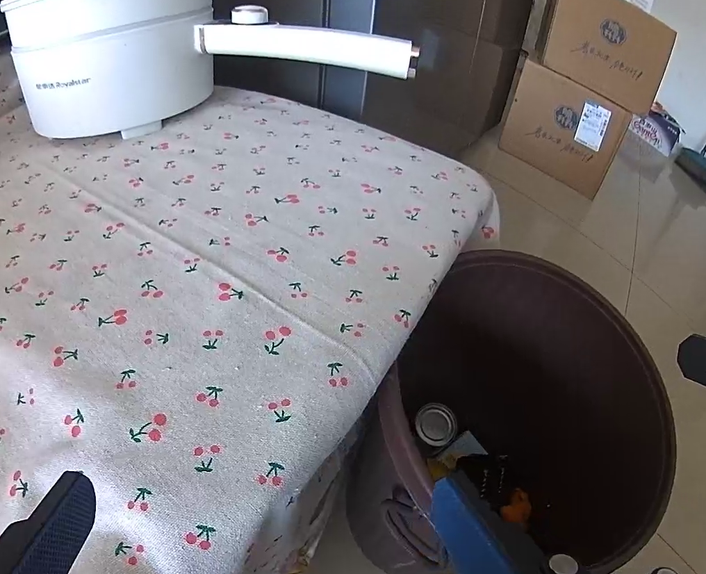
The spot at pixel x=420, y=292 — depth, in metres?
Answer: Looks like 0.258 m.
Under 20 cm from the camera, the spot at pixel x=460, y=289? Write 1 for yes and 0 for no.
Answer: 0
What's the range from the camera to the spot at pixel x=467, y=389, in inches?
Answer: That's 18.0 in.
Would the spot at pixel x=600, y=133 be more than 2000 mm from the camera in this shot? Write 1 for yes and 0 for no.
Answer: 0
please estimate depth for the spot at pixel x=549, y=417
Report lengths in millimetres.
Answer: Its depth is about 417 mm.
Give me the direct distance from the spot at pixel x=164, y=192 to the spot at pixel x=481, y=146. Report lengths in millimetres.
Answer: Best guess: 1060 mm.
